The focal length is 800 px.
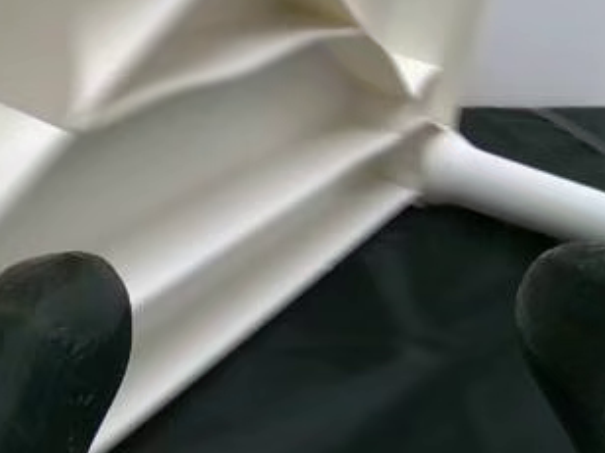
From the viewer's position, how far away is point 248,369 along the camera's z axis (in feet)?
0.985

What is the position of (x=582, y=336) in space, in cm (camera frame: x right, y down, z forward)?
(3.0, 1.2, 8.8)

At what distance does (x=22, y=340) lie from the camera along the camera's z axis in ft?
0.230

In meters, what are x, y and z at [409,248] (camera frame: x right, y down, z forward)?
(0.053, 0.011, 0.410)

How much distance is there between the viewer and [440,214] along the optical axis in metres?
0.456

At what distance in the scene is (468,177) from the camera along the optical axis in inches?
17.62

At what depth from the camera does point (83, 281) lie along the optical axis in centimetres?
8.8

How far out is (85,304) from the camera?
0.084 metres

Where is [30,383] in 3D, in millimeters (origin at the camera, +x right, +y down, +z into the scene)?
(-23, 13, 67)

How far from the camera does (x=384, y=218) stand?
1.413 ft

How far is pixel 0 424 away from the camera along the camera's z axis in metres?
0.062

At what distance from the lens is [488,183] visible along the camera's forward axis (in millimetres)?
448
